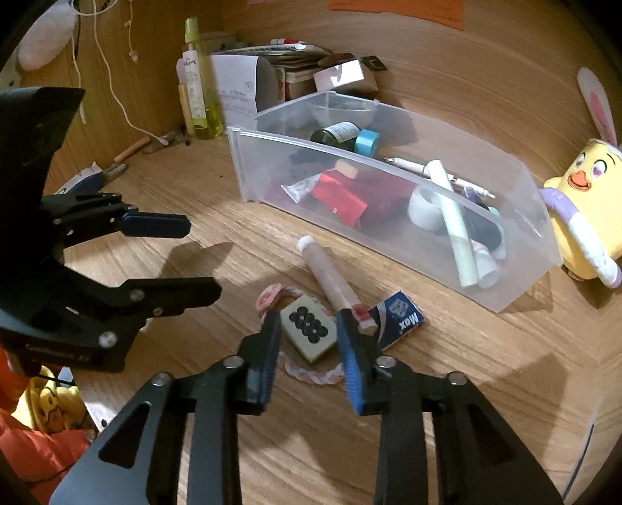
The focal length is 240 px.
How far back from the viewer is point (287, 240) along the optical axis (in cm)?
19.2

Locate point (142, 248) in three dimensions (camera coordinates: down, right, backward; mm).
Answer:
(-9, -154, -188)

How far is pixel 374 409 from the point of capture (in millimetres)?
62

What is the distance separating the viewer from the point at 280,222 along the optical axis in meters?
0.205

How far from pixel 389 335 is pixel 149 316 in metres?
0.130

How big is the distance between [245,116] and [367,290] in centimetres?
29.4

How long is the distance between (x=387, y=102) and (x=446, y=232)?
291 mm

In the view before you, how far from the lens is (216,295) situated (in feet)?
0.418

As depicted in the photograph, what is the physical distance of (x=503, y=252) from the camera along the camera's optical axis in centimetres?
11.1

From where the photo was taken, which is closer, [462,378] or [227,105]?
[462,378]

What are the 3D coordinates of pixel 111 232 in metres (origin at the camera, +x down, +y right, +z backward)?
(-0.018, -0.135, -0.126)

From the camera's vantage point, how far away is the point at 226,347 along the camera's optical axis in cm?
13.6

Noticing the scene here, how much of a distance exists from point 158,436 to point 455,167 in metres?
0.316

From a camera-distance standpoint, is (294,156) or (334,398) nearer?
(334,398)

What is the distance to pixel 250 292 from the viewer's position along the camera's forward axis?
0.529ft

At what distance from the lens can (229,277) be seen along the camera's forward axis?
169 mm

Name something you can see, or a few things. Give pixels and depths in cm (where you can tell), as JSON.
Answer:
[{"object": "clear bin", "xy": [517, 272]}, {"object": "capped tube", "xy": [331, 278], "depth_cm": 14.8}, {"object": "mahjong tile", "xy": [308, 328], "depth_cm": 12.8}, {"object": "pink braided band", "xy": [311, 373]}, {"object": "small blue box", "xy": [400, 315], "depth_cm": 14.0}]

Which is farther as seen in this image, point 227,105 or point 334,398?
point 227,105
